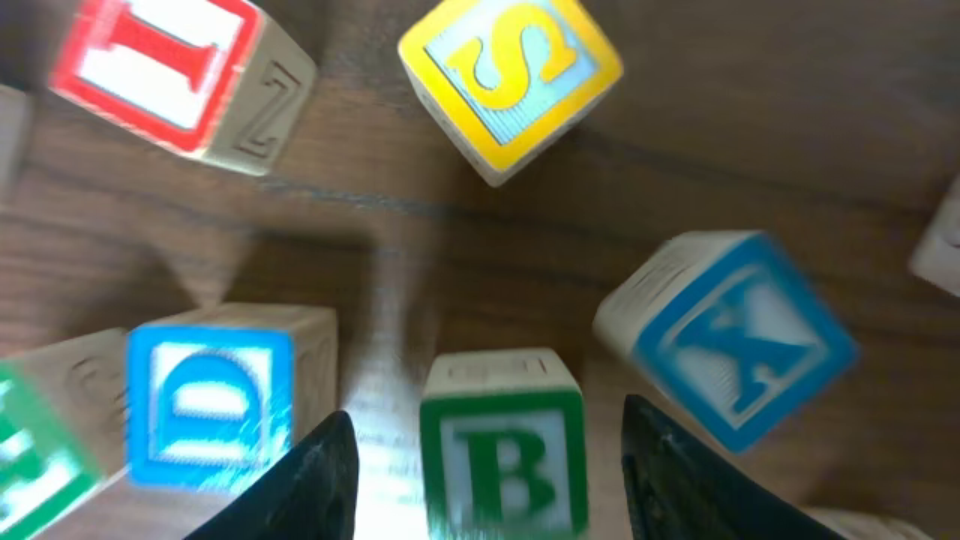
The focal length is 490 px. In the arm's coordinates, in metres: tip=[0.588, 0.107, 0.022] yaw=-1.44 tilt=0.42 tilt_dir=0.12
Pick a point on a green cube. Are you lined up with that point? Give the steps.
Green cube: pixel (501, 407)
Going straight down, the gripper lands at: (474, 446)
Gap right in the picture ≈ 0.005 m
Gap up in the picture ≈ 0.009 m
Picture right, in the arm's axes = (cos(yaw), sin(yaw)) = (cos(-1.44), sin(-1.44)) = (0.130, -0.991)
Picture up, in the arm's axes = (-sin(yaw), cos(yaw)) = (0.991, 0.130)
Move = gap right · picture right + gap up · picture up = 0.005 · (0.130, -0.991) + 0.009 · (0.991, 0.130) = (0.010, -0.004) m
Target = tip + move = (0.588, 0.107) + (0.010, -0.004) = (0.598, 0.103) m
Distance to move = √(0.010² + (-0.004)²) = 0.011 m
Lined up (within 0.02 m)? 0.011 < 0.02, so yes
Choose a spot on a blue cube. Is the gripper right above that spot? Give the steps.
Blue cube: pixel (717, 321)
Going straight down, the gripper lands at: (474, 446)
Gap right in the picture ≈ 0.044 m
Gap up in the picture ≈ 0.025 m
Picture right, in the arm's axes = (cos(yaw), sin(yaw)) = (cos(-1.44), sin(-1.44)) = (0.130, -0.991)
Picture up, in the arm's axes = (-sin(yaw), cos(yaw)) = (0.991, 0.130)
Move = gap right · picture right + gap up · picture up = 0.044 · (0.130, -0.991) + 0.025 · (0.991, 0.130) = (0.030, -0.040) m
Target = tip + move = (0.588, 0.107) + (0.030, -0.040) = (0.618, 0.067) m
Distance to move = √(0.030² + (-0.040)²) = 0.050 m
Lined up (within 0.02 m)? 0.050 ≥ 0.02, so no
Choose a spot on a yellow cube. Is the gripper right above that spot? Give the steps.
Yellow cube: pixel (512, 60)
Going straight down, the gripper lands at: (474, 446)
Gap right in the picture ≈ 0.006 m
Gap up in the picture ≈ 0.070 m
Picture right, in the arm's axes = (cos(yaw), sin(yaw)) = (cos(-1.44), sin(-1.44)) = (0.130, -0.991)
Picture up, in the arm's axes = (-sin(yaw), cos(yaw)) = (0.991, 0.130)
Move = gap right · picture right + gap up · picture up = 0.006 · (0.130, -0.991) + 0.070 · (0.991, 0.130) = (0.070, 0.003) m
Target = tip + move = (0.588, 0.107) + (0.070, 0.003) = (0.658, 0.110) m
Distance to move = √(0.070² + 0.003²) = 0.070 m
Lined up (within 0.02 m)? 0.070 ≥ 0.02, so no
